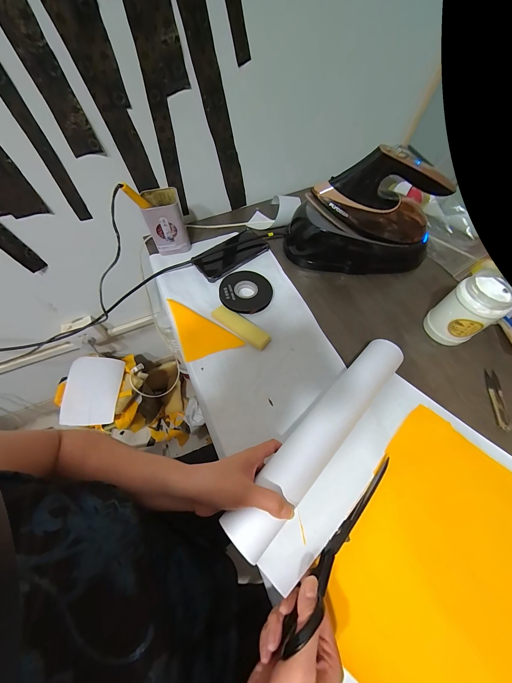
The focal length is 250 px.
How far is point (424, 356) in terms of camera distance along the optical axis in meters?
0.46

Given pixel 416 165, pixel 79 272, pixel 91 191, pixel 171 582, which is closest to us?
pixel 171 582

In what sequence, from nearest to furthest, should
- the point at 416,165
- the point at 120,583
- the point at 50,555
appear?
the point at 50,555
the point at 120,583
the point at 416,165

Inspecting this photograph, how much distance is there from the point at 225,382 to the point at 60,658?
12.30 inches

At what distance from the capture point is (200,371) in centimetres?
44.5

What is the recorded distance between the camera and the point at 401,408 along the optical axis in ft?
1.34

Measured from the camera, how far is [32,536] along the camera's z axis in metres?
0.19

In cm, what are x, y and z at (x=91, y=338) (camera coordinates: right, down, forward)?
(-51.2, -0.9, 78.4)

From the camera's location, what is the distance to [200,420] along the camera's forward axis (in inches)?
38.89

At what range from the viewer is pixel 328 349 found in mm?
459

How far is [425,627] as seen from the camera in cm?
28.6

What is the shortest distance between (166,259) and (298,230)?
12.07 inches

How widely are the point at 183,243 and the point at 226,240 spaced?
97 mm

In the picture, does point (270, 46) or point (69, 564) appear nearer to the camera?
point (69, 564)

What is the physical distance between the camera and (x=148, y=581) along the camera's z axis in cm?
23.8

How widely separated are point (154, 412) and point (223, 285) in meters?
0.82

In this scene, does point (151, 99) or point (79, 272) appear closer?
point (151, 99)

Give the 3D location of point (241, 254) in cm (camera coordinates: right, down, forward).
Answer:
(-3.3, -19.6, 56.7)

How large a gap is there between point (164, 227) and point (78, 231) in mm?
211

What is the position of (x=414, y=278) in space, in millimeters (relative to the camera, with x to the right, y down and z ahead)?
(345, -137, 547)

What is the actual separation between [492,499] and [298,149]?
30.94 inches

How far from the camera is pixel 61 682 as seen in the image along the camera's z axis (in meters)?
0.16

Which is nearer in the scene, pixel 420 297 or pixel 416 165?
pixel 416 165
